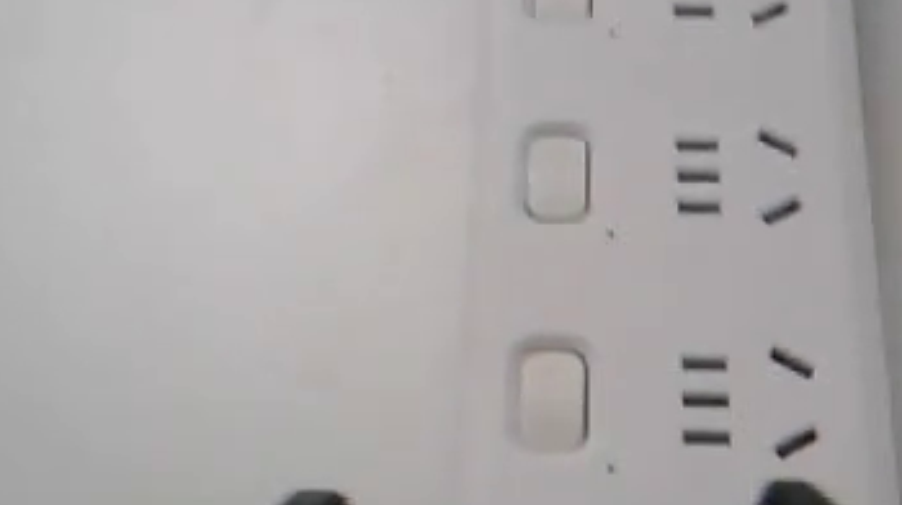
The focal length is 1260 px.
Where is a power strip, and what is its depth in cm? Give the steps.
Pixel: (679, 320)
Endpoints: (469, 313), (879, 331)
Span in the image = √((879 − 469)² + (331 − 313)²) = 410 px
Actual span ≈ 6.5 cm
Depth = focal length × actual span ÷ span in the image = 1260 × 6.5 ÷ 410 = 20.0 cm
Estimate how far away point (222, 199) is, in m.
0.251
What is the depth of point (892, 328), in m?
0.232
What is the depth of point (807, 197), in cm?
21.1
